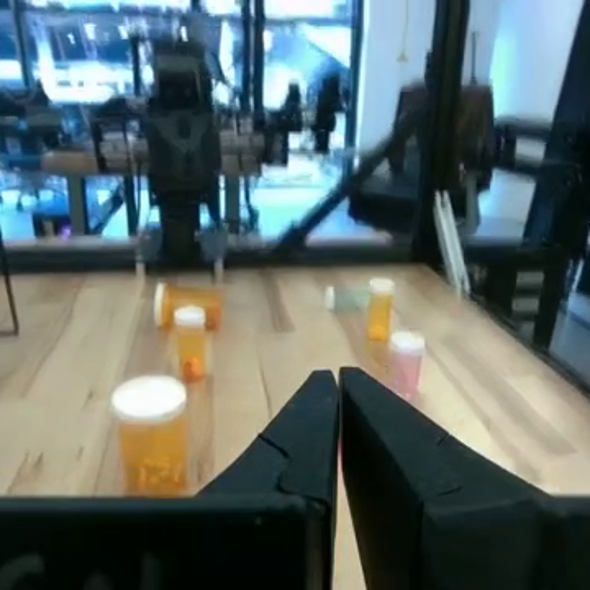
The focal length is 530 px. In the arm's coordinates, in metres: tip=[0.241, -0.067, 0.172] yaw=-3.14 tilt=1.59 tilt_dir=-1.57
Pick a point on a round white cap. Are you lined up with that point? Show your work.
Round white cap: pixel (405, 341)
Going straight down, the gripper lands: below the image
Gap right in the image ≈ 0.087 m
Gap up in the image ≈ 0.287 m
Image right, in the arm's axes = (cos(yaw), sin(yaw)) = (cos(-3.14), sin(-3.14)) = (-1.000, -0.002)
Image up, in the arm's axes = (-sin(yaw), cos(yaw)) = (0.002, -1.000)
Move = gap right × image right + gap up × image up = 0.087 × (-1.000, -0.002) + 0.287 × (0.002, -1.000) = (-0.086, -0.287) m
New position = tip + move = (0.241, -0.067) + (-0.086, -0.287) = (0.155, -0.354) m
Length of the move = √((-0.086)² + (-0.287)²) = 0.300 m
Lined up (within 0.02 m)? 0.300 ≥ 0.02, so no
